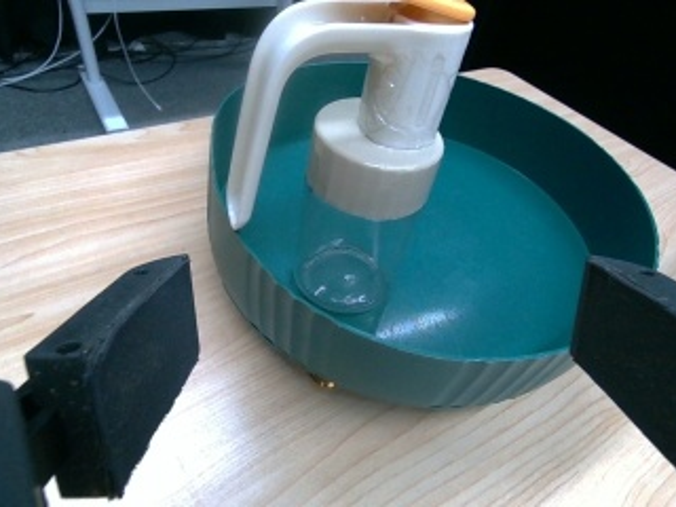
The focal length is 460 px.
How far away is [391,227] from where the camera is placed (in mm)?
215

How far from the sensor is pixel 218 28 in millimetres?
2147

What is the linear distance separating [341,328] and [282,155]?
0.689ft

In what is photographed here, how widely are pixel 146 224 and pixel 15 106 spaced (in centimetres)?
161.0

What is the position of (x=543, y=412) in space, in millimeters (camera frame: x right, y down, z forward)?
(125, 97, 277)

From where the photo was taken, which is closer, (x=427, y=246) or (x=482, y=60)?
(x=427, y=246)

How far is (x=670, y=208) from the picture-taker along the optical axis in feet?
1.517

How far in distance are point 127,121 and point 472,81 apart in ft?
4.887

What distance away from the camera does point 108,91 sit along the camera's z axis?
1.626m

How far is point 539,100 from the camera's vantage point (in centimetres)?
60.1

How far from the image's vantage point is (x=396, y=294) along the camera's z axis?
0.290m

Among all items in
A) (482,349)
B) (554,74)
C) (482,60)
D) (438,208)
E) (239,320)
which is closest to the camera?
(482,349)

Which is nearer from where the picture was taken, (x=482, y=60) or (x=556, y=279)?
(x=556, y=279)

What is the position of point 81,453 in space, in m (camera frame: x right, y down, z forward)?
(-0.037, 0.029, 0.066)

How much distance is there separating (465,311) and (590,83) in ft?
3.478

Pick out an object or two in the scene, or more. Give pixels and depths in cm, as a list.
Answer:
- bottle (355, 210): 20.4 cm

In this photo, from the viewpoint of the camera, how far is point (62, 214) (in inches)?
13.09

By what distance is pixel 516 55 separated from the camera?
1.276 metres
